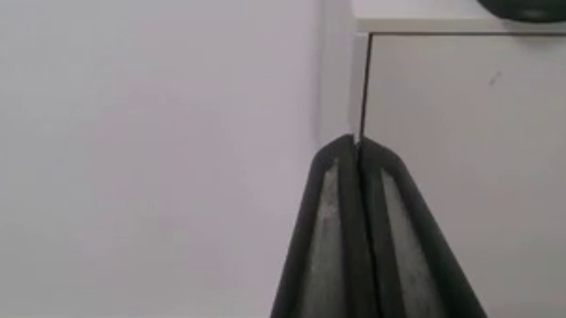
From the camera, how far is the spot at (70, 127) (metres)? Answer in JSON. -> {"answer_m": 0.832}
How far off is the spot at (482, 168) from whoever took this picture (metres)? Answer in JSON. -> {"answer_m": 0.499}
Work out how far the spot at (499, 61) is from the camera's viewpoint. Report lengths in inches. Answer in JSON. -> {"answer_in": 17.2}
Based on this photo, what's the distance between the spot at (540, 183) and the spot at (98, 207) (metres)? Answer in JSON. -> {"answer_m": 0.642}
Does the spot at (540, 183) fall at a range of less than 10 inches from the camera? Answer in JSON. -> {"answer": false}
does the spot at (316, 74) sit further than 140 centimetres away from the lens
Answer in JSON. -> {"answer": false}
